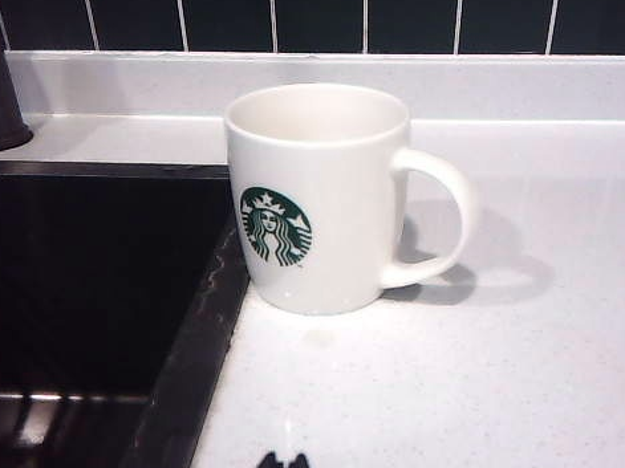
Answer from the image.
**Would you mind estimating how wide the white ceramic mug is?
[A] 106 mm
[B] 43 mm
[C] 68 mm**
A

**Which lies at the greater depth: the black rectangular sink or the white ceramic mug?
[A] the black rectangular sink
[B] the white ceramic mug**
A

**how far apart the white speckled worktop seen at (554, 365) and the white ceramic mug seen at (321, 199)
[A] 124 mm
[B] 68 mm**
A

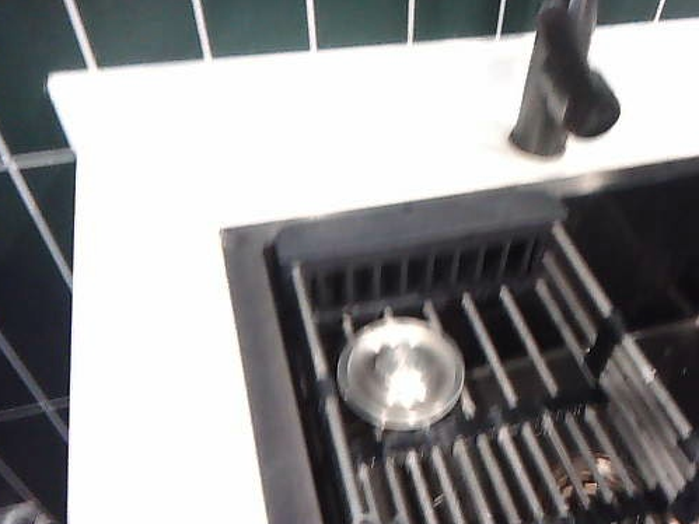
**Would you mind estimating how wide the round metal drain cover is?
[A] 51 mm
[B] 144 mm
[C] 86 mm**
C

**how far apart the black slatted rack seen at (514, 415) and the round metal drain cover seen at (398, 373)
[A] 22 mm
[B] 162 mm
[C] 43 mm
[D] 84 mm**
D

